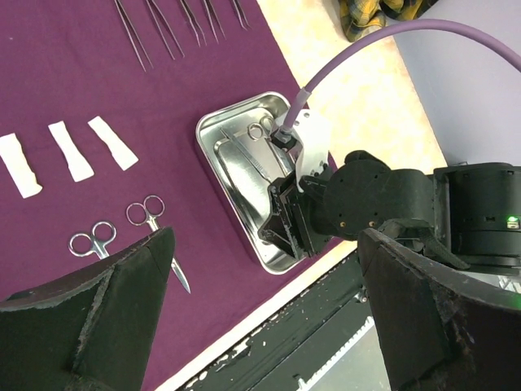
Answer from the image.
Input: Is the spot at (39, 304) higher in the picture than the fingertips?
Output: No.
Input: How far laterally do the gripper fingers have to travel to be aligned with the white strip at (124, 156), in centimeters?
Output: Left by 18.3 centimeters.
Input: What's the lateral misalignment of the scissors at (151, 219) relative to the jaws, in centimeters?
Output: Left by 15.0 centimeters.
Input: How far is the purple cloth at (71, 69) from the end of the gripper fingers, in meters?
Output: 0.385 meters.
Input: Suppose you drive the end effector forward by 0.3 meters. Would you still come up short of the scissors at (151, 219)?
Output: No.
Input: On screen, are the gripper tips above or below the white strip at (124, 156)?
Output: Below.
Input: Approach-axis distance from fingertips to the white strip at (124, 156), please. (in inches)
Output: 8.5 inches.
